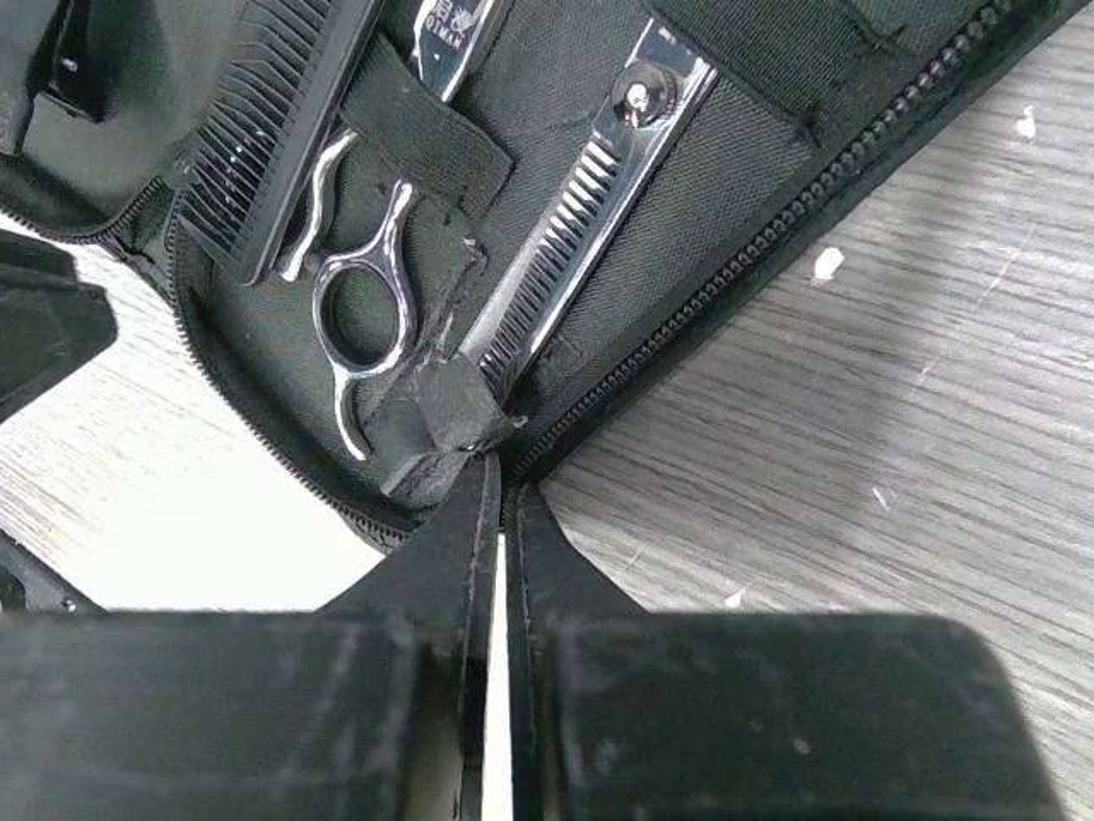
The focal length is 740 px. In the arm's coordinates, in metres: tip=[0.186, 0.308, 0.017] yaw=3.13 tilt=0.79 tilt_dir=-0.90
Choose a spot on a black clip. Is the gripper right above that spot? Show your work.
Black clip: pixel (29, 64)
Where the gripper would land: (518, 488)
Offset right in the picture ~ -0.100 m
Offset up in the picture ~ 0.084 m
Picture right, in the arm's axes = (cos(yaw), sin(yaw)) = (cos(3.13), sin(3.13)) = (-1.000, 0.012)
Picture up, in the arm's axes = (-sin(yaw), cos(yaw)) = (-0.012, -1.000)
Move = offset right * picture right + offset up * picture up = -0.100 * (-1.000, 0.012) + 0.084 * (-0.012, -1.000) = (0.099, -0.085) m
New position = tip + move = (0.186, 0.308) + (0.099, -0.085) = (0.285, 0.223) m
Distance to move = sqrt(0.099**2 + (-0.085)**2) = 0.130 m
Lined up (within 0.02 m)? 0.130 >= 0.02, so no
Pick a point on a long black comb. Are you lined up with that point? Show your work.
Long black comb: pixel (296, 43)
Where the gripper would land: (518, 488)
Offset right in the picture ~ -0.038 m
Offset up in the picture ~ 0.085 m
Picture right, in the arm's axes = (cos(yaw), sin(yaw)) = (cos(3.13), sin(3.13)) = (-1.000, 0.012)
Picture up, in the arm's axes = (-sin(yaw), cos(yaw)) = (-0.012, -1.000)
Move = offset right * picture right + offset up * picture up = -0.038 * (-1.000, 0.012) + 0.085 * (-0.012, -1.000) = (0.037, -0.085) m
New position = tip + move = (0.186, 0.308) + (0.037, -0.085) = (0.223, 0.223) m
Distance to move = sqrt(0.037**2 + (-0.085)**2) = 0.093 m
Lined up (within 0.02 m)? 0.093 >= 0.02, so no
